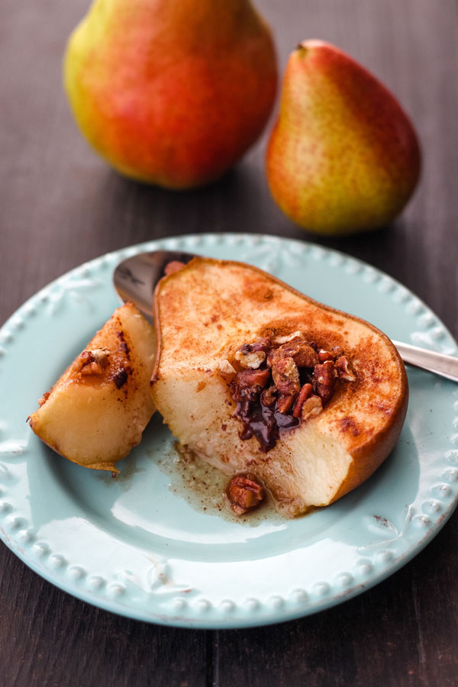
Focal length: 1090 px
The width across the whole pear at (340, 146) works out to 0.056 m.
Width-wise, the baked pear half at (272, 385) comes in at 0.061 m.
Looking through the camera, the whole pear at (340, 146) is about 0.405 m away.
